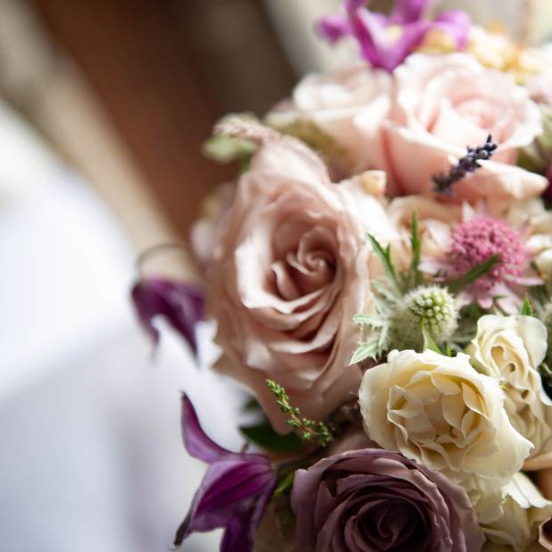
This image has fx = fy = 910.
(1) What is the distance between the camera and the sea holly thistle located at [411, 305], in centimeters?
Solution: Around 25 centimeters
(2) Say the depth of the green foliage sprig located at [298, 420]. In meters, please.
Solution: Around 0.25 meters
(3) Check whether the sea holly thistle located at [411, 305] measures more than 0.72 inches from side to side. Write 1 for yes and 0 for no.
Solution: 1
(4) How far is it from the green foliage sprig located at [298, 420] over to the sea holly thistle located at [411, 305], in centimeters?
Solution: Around 4 centimeters
